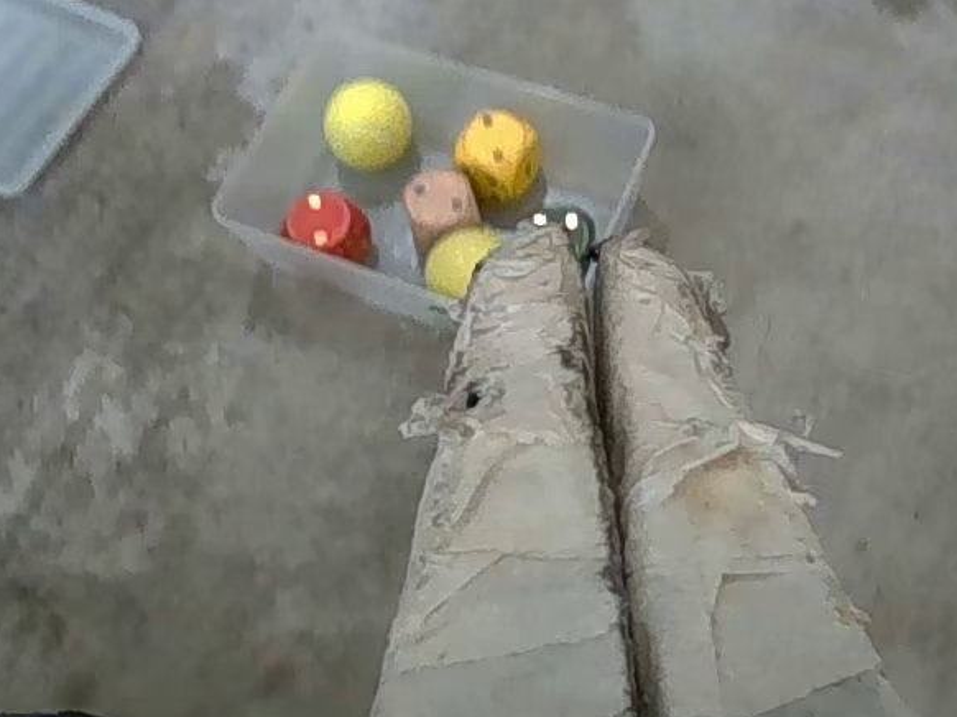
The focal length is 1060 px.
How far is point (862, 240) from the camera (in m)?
0.757
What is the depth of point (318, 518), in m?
0.721
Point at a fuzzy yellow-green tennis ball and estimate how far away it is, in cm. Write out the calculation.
Pixel: (369, 111)
Opposite edges: (367, 79), (367, 170)
Apparent span = 170 - 79 = 91 px
True span: about 6.7 cm
Depth = focal length * true span / apparent span = 1060 * 6.7 / 91 = 78.0 cm
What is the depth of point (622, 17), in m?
0.863
